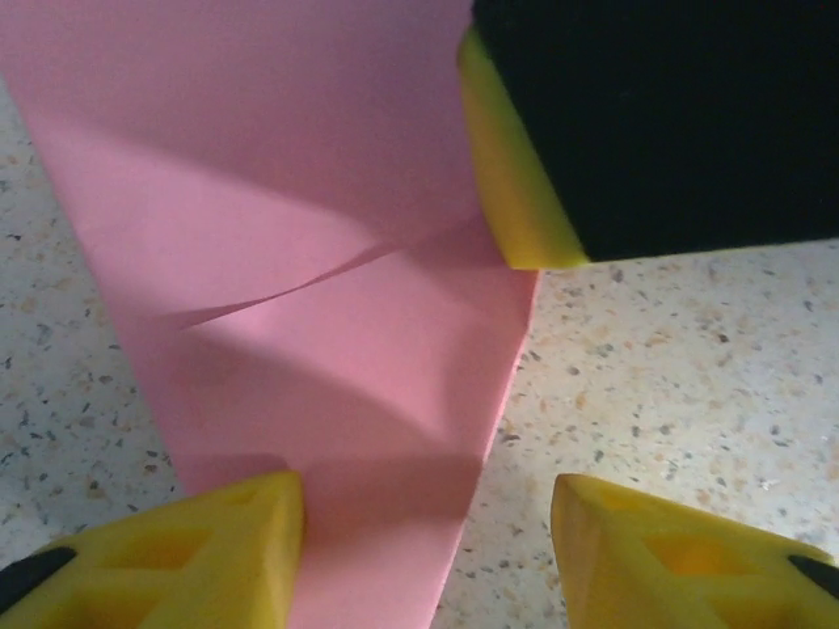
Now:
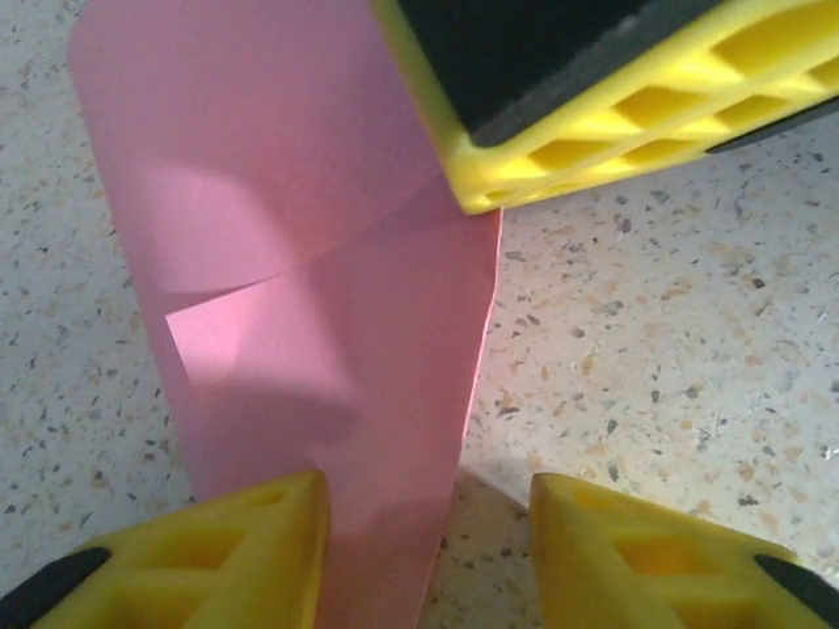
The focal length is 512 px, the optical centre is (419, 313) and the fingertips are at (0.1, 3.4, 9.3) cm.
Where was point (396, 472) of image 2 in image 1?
[406, 489]
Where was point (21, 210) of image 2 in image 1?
out of view
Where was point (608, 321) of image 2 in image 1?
[600, 362]
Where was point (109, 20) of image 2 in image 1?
out of view
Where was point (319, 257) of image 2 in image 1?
[332, 277]
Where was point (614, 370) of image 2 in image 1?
[602, 406]
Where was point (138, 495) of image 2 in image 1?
[140, 507]
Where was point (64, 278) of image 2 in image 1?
[44, 272]
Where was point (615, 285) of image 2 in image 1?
[607, 329]
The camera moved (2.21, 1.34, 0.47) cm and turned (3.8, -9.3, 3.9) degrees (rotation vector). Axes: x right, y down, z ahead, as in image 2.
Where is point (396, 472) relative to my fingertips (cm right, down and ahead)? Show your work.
Match in image 1: (406, 489)
Lens distortion: small
With the camera's turn undone = (406, 489) rotated by (-3.8, 9.3, -3.9) degrees = (504, 528)
Disparity in x = 504 - 396 = 108 px
Pixels from centre = 504 - 419 = 85 px
Depth = (focal length × move right - pixels from centre × move ahead) / disparity = (512 × 2.21 - 85 × 0.47) / 108 = (1131.52 - 39.95) / 108 = 1091.57 / 108 = 10.1 cm
Right of the camera = (x - centre x) × depth / focal length = (396 - 419) × 10.1 / 512 = -0.5 cm
Down from the camera = (y - centre y) × depth / focal length = (472 - 313) × 10.1 / 512 = 3.1 cm
From the fingertips = (right, down, depth) - fingertips = (-0.5, 3.1, 10.1) - (0.1, 3.4, 9.3) = (-0.6, -0.3, 0.8) cm
If I closed now, would that point be between the fingertips? maybe
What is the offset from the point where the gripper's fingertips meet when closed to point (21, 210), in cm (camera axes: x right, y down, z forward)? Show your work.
Match in image 1: out of view, so can't triangulate
Estimated depth ≈ 14.4 cm
Right of the camera ≈ -11.4 cm
Down from the camera ≈ -3.0 cm
From the fingertips = (right, down, depth) - fingertips = (-11.4, -3.0, 14.4) - (0.1, 3.4, 9.3) = (-11.5, -6.4, 5.1) cm
If I closed now, would that point be between the fingertips? no
